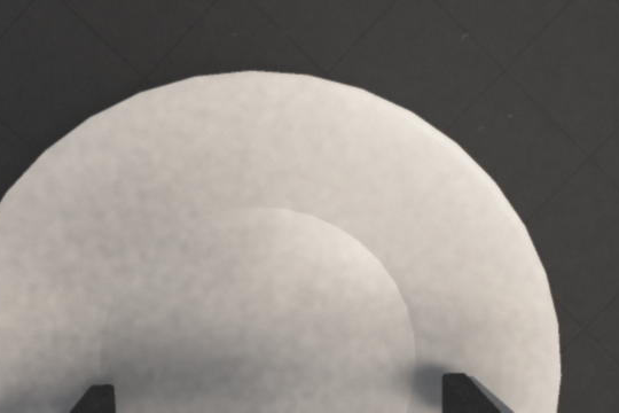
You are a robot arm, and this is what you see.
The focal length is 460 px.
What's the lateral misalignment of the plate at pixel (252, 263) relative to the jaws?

0.3 inches left

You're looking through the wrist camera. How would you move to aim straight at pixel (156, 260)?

1.6 inches left and 1.7 inches up

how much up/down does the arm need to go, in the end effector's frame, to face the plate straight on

1.7 inches up

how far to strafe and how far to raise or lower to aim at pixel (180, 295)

1.3 inches left and 1.3 inches up

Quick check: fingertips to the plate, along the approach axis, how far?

around 0.4 inches

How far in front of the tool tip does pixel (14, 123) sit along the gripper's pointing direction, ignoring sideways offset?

around 0.6 inches

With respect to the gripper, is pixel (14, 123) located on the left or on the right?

left

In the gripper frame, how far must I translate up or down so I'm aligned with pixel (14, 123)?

3.5 inches up

